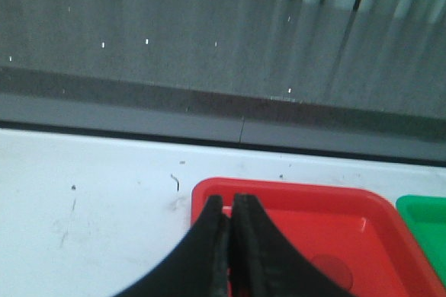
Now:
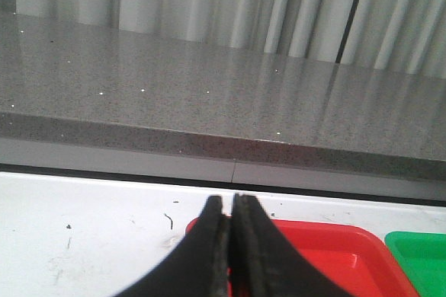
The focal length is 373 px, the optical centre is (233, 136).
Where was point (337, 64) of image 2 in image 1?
[354, 11]
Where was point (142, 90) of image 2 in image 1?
[147, 41]
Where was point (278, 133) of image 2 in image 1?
[290, 90]
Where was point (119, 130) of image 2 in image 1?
[122, 87]
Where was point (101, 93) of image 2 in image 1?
[102, 44]
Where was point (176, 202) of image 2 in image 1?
[182, 162]
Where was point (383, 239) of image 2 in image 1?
[394, 203]
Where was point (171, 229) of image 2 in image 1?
[178, 191]
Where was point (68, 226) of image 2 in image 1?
[73, 187]
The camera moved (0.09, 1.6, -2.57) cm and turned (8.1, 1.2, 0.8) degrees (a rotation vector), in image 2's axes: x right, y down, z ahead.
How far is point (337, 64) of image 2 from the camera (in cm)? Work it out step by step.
Match in image 1: (354, 11)
Lens distortion: small
Without the rotation = (354, 11) rotated by (-8.1, -1.2, -0.8) degrees = (340, 66)
Shift in x = 340 − 337 = 3 px, too small to triangulate
Depth by eye ≈ 120.5 cm
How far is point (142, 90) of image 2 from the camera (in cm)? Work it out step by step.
Match in image 1: (147, 41)
Lens distortion: small
Without the rotation = (147, 41) rotated by (-8.1, -1.2, -0.8) degrees = (140, 96)
Shift in y = 96 − 90 = 6 px, too small to triangulate
Depth by eye ≈ 69.0 cm
